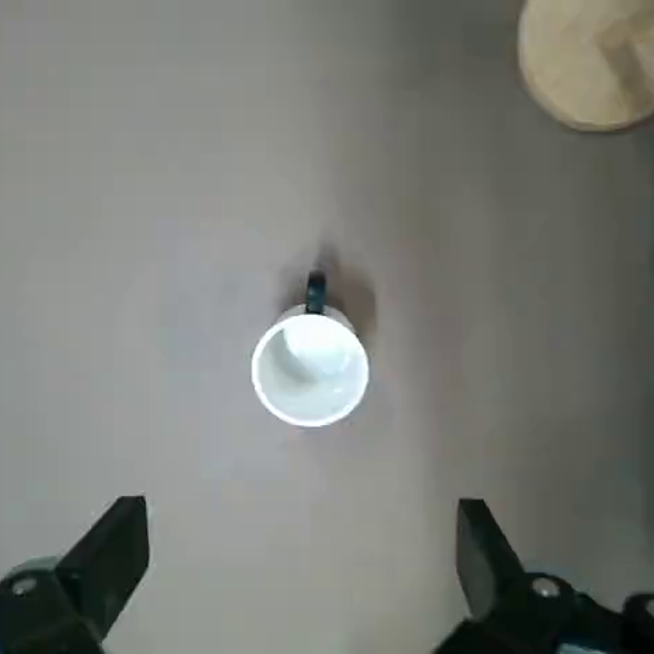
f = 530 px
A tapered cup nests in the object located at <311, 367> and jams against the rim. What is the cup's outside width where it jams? 91 millimetres
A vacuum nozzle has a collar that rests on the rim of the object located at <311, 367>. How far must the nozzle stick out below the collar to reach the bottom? 77 millimetres
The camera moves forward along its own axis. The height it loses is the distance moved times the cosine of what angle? 12 deg
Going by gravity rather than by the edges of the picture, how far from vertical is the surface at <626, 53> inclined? 89 deg
